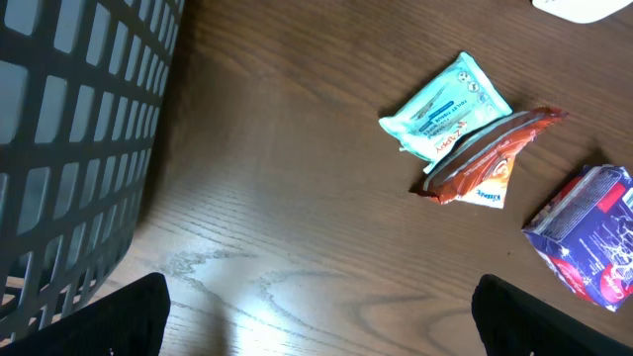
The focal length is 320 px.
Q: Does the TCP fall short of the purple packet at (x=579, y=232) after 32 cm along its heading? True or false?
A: false
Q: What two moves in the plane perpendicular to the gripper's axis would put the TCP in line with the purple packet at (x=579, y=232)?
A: right: 28.5 cm, down: 13.4 cm
